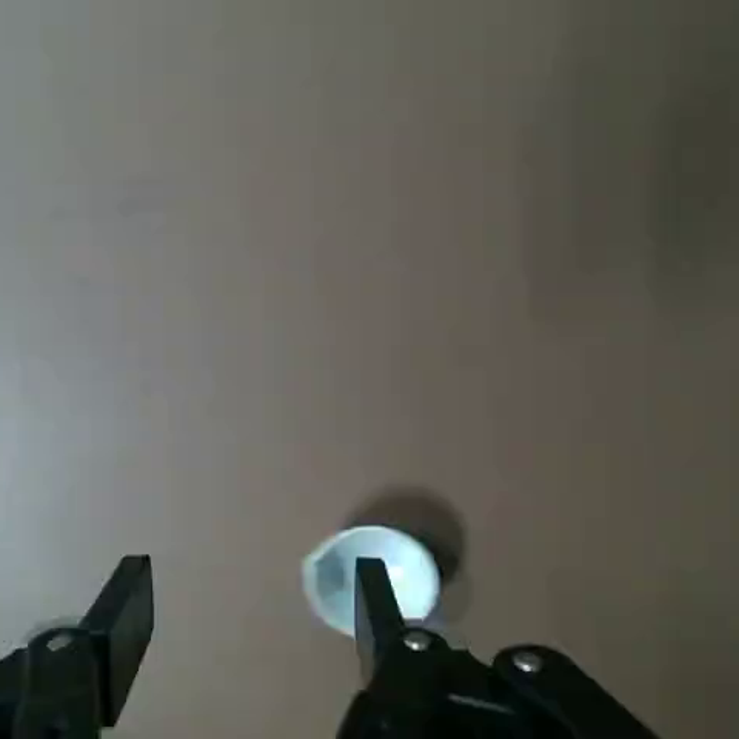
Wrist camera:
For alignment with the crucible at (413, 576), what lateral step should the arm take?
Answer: Something like 74 mm right.
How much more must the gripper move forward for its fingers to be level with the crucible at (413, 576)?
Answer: The crucible at (413, 576) is 154 mm ahead.
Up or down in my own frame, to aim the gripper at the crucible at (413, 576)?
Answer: It's down.
